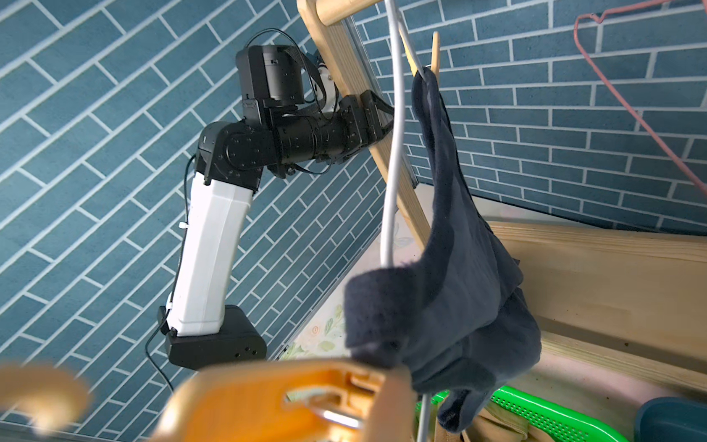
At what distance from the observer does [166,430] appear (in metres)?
0.061

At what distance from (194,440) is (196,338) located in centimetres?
32.7

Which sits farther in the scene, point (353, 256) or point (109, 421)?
point (353, 256)

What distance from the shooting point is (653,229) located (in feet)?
1.807

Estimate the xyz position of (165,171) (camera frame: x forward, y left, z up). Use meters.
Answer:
(0.564, 0.363, 0.087)

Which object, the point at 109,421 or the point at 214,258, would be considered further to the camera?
the point at 109,421

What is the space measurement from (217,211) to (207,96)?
0.362 metres

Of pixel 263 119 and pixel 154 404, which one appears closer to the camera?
pixel 263 119

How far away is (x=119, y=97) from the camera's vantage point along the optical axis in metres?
0.499

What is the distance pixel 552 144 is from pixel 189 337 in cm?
70.1

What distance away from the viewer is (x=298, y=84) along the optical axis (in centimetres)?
33.3

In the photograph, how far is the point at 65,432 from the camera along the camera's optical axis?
56.9cm

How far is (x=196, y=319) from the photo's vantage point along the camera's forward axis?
33.5 centimetres

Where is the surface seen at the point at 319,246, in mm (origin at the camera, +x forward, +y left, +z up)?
(850, 101, -74)

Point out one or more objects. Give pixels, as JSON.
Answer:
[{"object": "white hanger", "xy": [393, 154]}]

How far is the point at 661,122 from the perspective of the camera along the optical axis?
444 mm

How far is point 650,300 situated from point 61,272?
40.79 inches

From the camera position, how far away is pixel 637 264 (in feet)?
1.702
